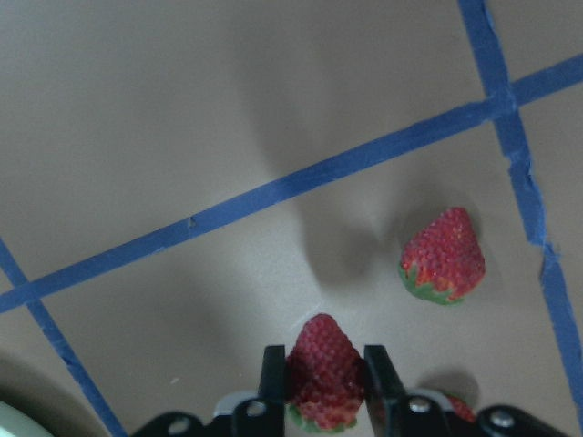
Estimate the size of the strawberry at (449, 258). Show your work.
Physical size: about 3.3 cm
Endpoints: (409, 291), (476, 237)
Size in the image = sqrt((476 - 409)^2 + (291 - 237)^2) = 86 px
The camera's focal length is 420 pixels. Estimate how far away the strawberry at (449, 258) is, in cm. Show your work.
Distance from the camera = focal length * physical size / size in the image = 420 * 3.3 / 86 = 16.1 cm
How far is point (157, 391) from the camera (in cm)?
22.5
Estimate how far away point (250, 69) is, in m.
0.17
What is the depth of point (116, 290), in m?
0.21
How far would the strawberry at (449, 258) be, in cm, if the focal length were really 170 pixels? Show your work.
Distance from the camera = focal length * physical size / size in the image = 170 * 3.3 / 86 = 6.5 cm
